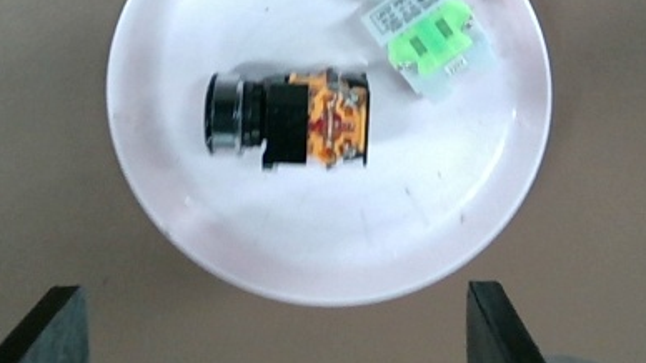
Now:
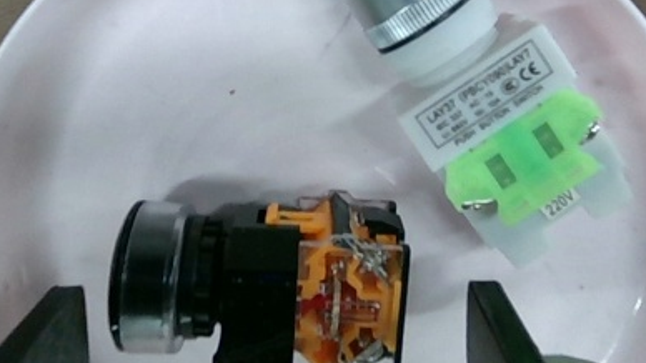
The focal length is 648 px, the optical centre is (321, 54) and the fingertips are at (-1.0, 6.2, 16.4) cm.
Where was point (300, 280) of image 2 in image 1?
[309, 111]
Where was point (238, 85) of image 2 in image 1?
[270, 5]
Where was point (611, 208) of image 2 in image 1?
[487, 69]
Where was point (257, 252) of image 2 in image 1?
[285, 96]
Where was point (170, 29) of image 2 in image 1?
out of view
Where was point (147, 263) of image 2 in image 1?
[224, 106]
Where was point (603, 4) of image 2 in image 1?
out of view
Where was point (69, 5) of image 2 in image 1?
out of view
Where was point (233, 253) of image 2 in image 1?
[272, 98]
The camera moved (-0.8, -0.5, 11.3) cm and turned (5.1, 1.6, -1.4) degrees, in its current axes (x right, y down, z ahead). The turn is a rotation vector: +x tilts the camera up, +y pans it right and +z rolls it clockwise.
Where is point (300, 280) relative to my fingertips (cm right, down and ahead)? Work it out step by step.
Same point in image 1: (309, 111)
Lens distortion: small
With the camera's turn undone = (309, 111) rotated by (-5.1, -1.6, 1.4) degrees = (289, 169)
Disparity in y = 169 - 280 = -111 px
Pixels from centre = 169 - 54 = 115 px
Depth = (focal length · move down - pixels from centre · move ahead) / disparity = (648 · (-0.5) - 115 · 11.3) / (-111) = (-324 - 1299.5) / (-111) = -1623.5 / (-111) = 14.6 cm
Right of the camera = (x - centre x) · depth / focal length = (300 - 321) · 14.6 / 648 = -0.5 cm
Down from the camera = (y - centre y) · depth / focal length = (280 - 54) · 14.6 / 648 = 5.1 cm
From the fingertips = (right, down, depth) - fingertips = (-0.5, 5.1, 14.6) - (-1.0, 6.2, 16.4) = (0.5, -1.1, -1.8) cm
Between the fingers? maybe
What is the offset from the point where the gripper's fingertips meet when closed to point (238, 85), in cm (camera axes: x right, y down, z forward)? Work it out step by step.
Same point in image 1: (270, 5)
Lens distortion: small
With the camera's turn undone = (270, 5) rotated by (-5.1, -1.6, 1.4) degrees = (252, 61)
Disparity in y = 61 - 85 = -24 px
Pixels from centre = 61 - 54 = 7 px
Depth = (focal length · move down - pixels from centre · move ahead) / disparity = (648 · (-0.5) - 7 · 11.3) / (-24) = (-324 - 79.1) / (-24) = -403.1 / (-24) = 16.8 cm
Right of the camera = (x - centre x) · depth / focal length = (238 - 321) · 16.8 / 648 = -2.2 cm
Down from the camera = (y - centre y) · depth / focal length = (85 - 54) · 16.8 / 648 = 0.8 cm
From the fingertips = (right, down, depth) - fingertips = (-2.2, 0.8, 16.8) - (-1.0, 6.2, 16.4) = (-1.2, -5.4, 0.4) cm
Between the fingers? no
